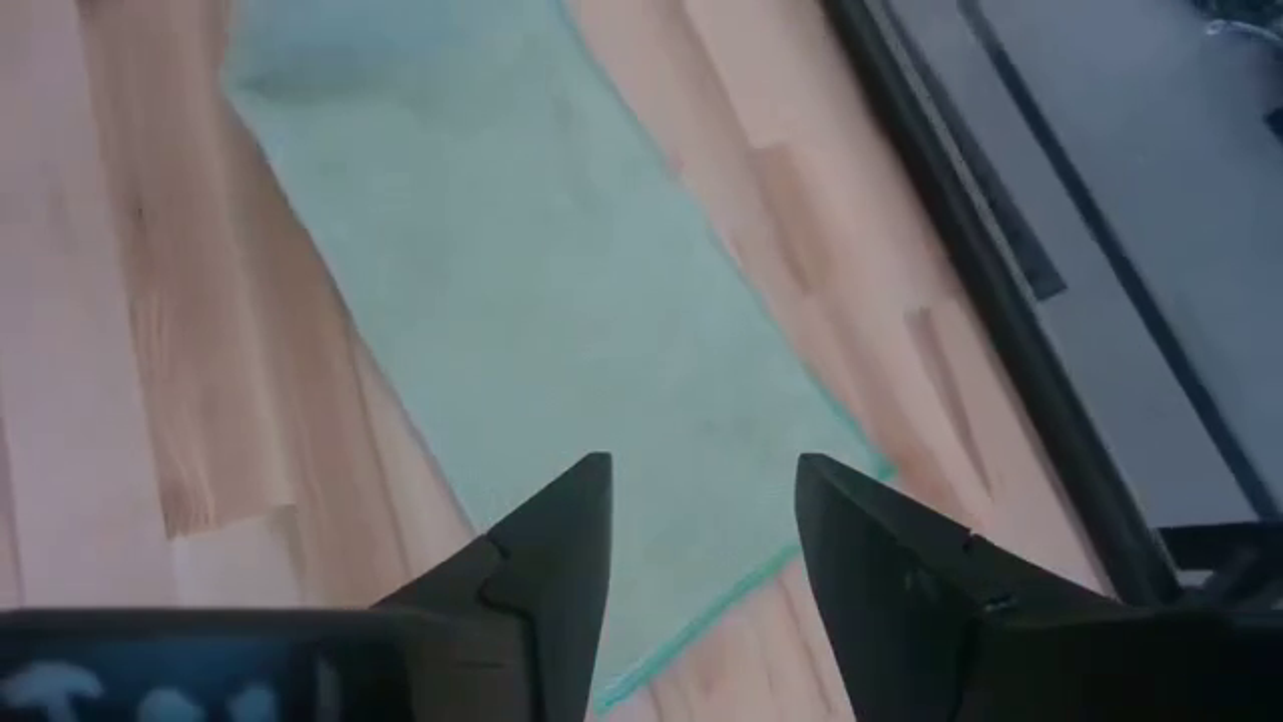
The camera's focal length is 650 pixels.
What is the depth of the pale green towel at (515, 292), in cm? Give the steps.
Actual size ≈ 17.6 cm
Edge pixels: (389, 378), (676, 183)
Apparent size = sqrt((676 - 389)^2 + (378 - 183)^2) = 347 px
Distance from the camera = focal length * actual size / apparent size = 650 * 17.6 / 347 = 33.0 cm
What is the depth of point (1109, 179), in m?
1.701
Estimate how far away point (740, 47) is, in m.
0.393
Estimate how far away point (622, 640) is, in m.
0.267
